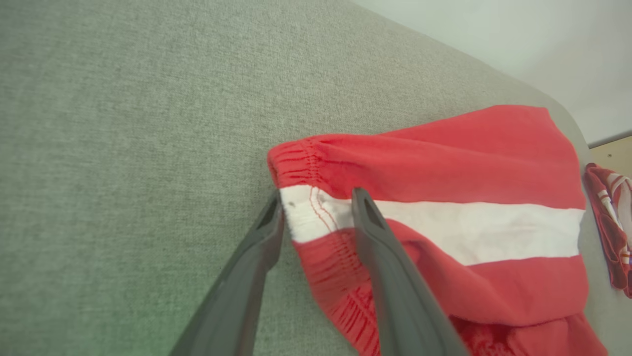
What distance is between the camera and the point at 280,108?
14.6 centimetres

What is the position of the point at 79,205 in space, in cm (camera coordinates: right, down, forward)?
(-9.4, 0.6, 9.0)

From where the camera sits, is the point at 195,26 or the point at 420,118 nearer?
the point at 195,26

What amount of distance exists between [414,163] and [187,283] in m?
0.131

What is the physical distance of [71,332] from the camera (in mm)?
79

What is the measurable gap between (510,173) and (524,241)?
0.156ft

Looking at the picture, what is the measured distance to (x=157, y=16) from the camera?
0.131 metres

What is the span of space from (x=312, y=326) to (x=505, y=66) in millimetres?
690

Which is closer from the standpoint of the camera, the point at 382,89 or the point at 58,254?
the point at 58,254

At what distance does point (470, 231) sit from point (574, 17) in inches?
23.36

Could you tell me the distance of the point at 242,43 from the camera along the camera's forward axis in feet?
0.495

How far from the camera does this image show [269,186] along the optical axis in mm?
127

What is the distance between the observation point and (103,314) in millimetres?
85

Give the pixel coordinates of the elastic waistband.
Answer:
(301, 157)

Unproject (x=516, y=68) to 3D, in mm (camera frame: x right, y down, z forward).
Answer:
(461, -281, 538)

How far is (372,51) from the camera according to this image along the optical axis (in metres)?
0.216

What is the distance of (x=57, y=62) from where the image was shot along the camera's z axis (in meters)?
0.101

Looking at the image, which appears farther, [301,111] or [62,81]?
[301,111]
